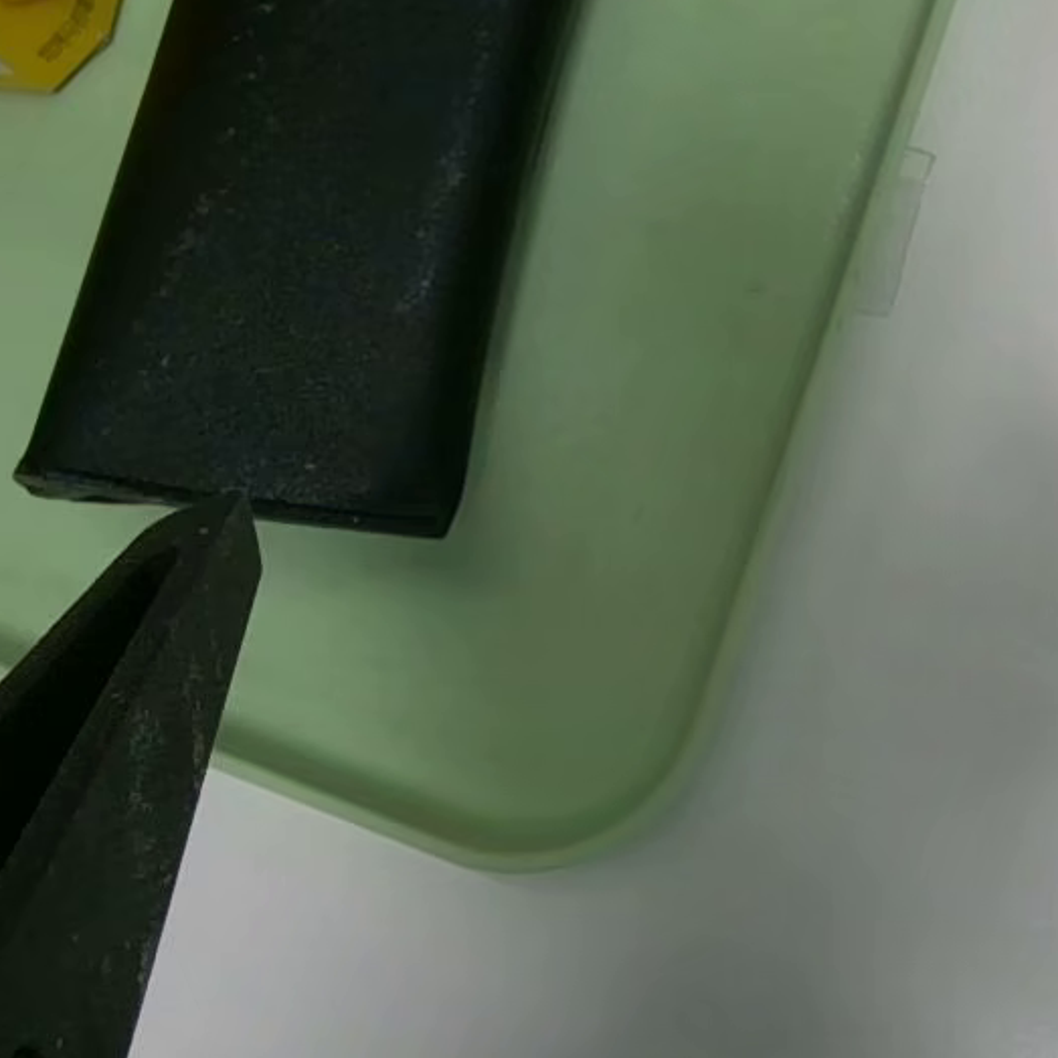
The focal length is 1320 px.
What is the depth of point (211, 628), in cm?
10.8
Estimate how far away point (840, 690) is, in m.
0.217
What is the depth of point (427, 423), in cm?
20.8
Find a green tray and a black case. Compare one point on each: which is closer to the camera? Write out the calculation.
Green tray: at (480, 668), depth ≈ 23.0 cm
Black case: at (292, 290), depth ≈ 20.8 cm
Comparison: 20.8 < 23.0
Closer to the camera: black case
